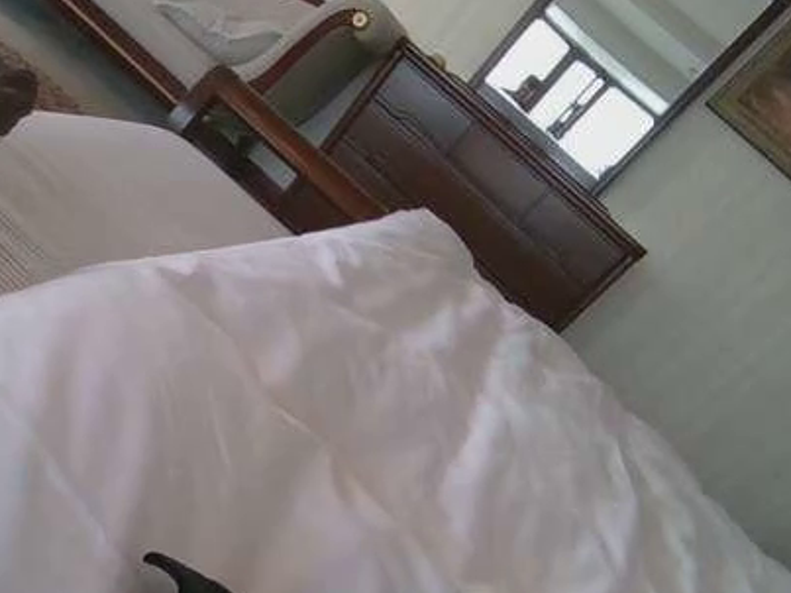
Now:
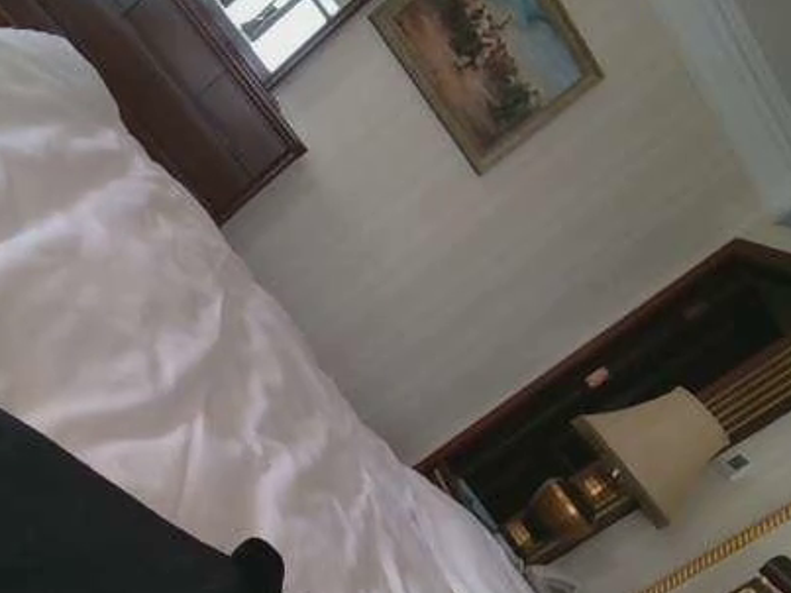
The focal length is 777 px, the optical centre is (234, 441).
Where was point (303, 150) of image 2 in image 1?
[642, 252]
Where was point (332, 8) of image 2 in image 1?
[659, 105]
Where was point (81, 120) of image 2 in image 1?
[459, 286]
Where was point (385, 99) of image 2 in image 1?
[733, 183]
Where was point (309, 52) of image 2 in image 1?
[638, 152]
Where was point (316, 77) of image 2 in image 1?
[648, 175]
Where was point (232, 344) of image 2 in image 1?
[641, 496]
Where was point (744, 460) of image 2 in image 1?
out of view
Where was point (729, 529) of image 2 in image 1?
out of view
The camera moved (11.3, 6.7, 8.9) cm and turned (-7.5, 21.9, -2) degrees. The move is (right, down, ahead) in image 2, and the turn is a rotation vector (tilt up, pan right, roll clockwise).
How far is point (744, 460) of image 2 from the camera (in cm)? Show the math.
In image 1: out of view, so can't triangulate
Estimated depth ≈ 239.8 cm
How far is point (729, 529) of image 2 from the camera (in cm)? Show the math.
In image 1: out of view, so can't triangulate
Estimated depth ≈ 225.0 cm
